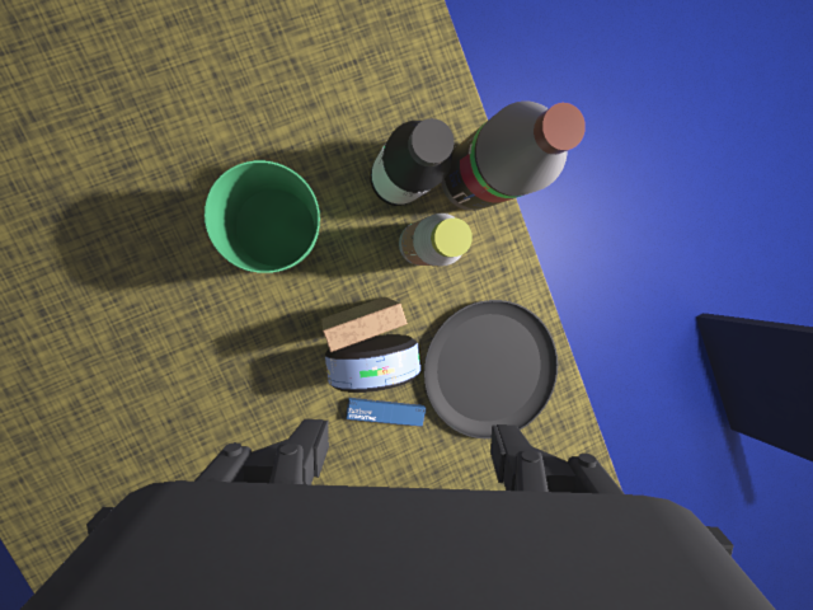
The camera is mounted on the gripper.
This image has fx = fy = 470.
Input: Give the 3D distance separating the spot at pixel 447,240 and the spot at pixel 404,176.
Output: 6 cm
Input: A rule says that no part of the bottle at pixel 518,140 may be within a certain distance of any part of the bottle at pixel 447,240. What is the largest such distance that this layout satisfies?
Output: 3 cm
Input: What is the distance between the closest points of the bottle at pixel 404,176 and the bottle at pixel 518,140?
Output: 2 cm
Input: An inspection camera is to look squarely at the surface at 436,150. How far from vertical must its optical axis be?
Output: 0°
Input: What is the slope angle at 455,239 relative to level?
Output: 0°
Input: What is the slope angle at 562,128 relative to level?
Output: 0°
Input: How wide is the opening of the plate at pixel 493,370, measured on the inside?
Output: 14 cm
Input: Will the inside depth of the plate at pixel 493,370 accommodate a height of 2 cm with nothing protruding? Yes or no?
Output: no
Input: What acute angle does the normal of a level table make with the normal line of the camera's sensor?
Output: 12°
